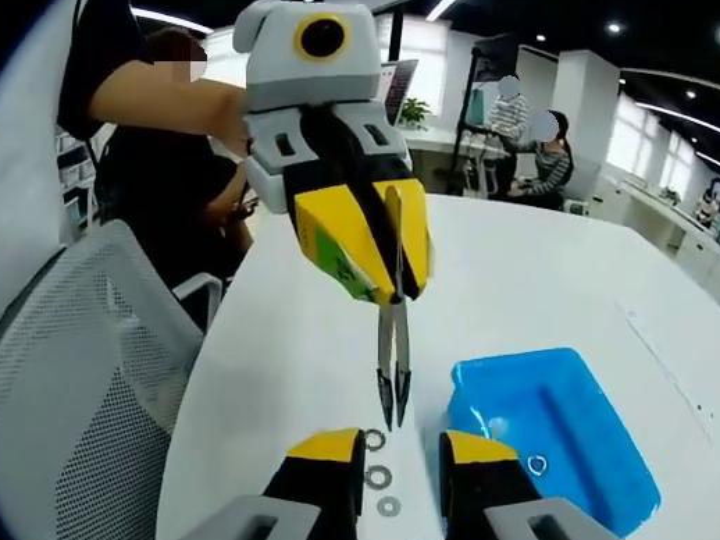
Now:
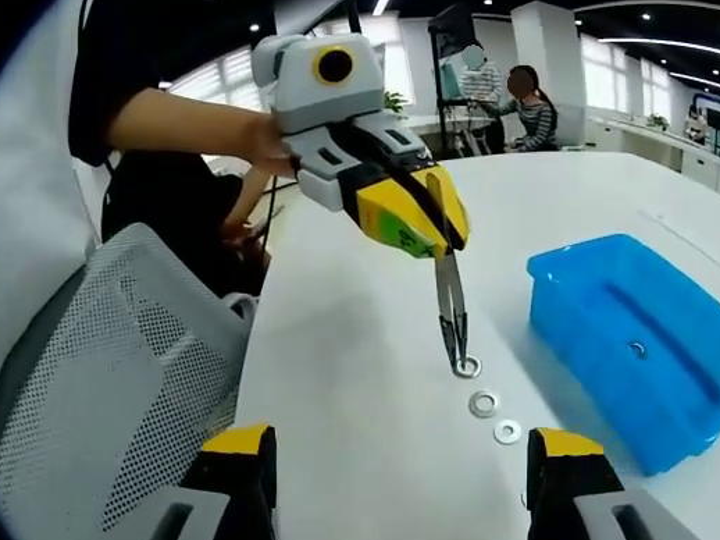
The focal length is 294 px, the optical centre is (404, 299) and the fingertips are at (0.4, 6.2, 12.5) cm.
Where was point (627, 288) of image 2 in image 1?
[558, 399]
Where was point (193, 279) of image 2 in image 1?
[159, 281]
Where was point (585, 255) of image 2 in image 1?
[521, 366]
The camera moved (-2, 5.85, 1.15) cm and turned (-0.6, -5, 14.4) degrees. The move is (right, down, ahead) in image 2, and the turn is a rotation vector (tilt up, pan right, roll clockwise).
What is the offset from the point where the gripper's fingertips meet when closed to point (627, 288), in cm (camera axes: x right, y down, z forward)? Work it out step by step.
Same point in image 1: (558, 399)
Lens distortion: too large to triangulate
Estimated depth ≈ 20.9 cm
Right of the camera ≈ 20.1 cm
Down from the camera ≈ -1.0 cm
From the fingertips = (right, down, depth) − fingertips = (20.1, -1.0, 20.9) − (0.4, 6.2, 12.5) = (19.7, -7.2, 8.4) cm
Would closing now pinch that exact spot? no
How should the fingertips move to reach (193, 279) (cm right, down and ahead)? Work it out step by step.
Same point in image 1: (159, 281)
Lens distortion: too large to triangulate
Estimated depth ≈ 22.2 cm
Right of the camera ≈ -19.6 cm
Down from the camera ≈ -1.9 cm
From the fingertips = (right, down, depth) − fingertips = (-19.6, -1.9, 22.2) − (0.4, 6.2, 12.5) = (-20.0, -8.1, 9.7) cm
Would closing now pinch that exact spot? no
